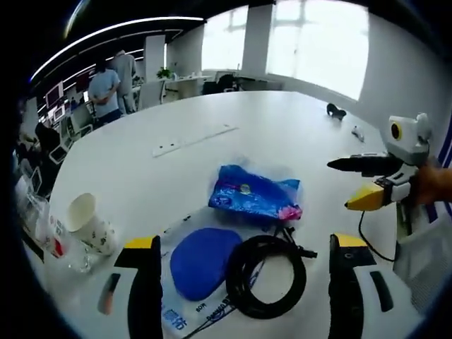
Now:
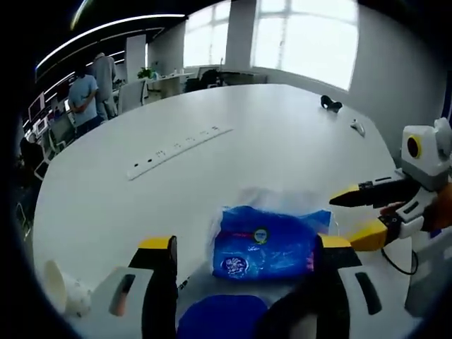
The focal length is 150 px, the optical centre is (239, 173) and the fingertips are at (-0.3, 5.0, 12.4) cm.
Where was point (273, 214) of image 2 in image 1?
[255, 175]
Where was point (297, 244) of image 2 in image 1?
[272, 199]
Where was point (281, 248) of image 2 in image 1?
[259, 199]
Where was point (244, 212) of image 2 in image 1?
[235, 169]
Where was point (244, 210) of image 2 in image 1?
[235, 168]
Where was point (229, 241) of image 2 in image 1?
[223, 188]
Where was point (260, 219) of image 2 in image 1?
[246, 177]
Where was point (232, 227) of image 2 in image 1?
[226, 178]
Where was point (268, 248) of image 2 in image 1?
[249, 197]
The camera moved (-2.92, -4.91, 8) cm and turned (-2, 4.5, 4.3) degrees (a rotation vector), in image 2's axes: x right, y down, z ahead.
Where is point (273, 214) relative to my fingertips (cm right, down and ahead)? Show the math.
In image 1: (255, 175)
Lens distortion: small
With the camera's turn undone = (255, 175) rotated by (2, -4.5, -4.3) degrees = (243, 169)
Parallax in y = 169 - 214 = -45 px
Pixels from centre = 169 - 173 = -4 px
Depth = (focal length * move down - pixels from centre * move ahead) / parallax = (150 * (-4.91) - (-4) * 8) / (-45) = (-736.5 - (-32)) / (-45) = -704.5 / (-45) = 15.7 cm
Right of the camera ~ 3.7 cm
Down from the camera ~ 4.4 cm
From the fingertips = (right, down, depth) - fingertips = (3.7, 4.4, 15.7) - (-0.3, 5.0, 12.4) = (4.0, -0.6, 3.3) cm
Between the fingers? no
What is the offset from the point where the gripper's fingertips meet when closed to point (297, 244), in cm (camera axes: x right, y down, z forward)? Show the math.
In image 1: (272, 199)
Lens distortion: too large to triangulate
Depth by eye ~ 13.7 cm
Right of the camera ~ 6.1 cm
Down from the camera ~ 7.4 cm
From the fingertips = (right, down, depth) - fingertips = (6.1, 7.4, 13.7) - (-0.3, 5.0, 12.4) = (6.4, 2.4, 1.3) cm
Between the fingers? no
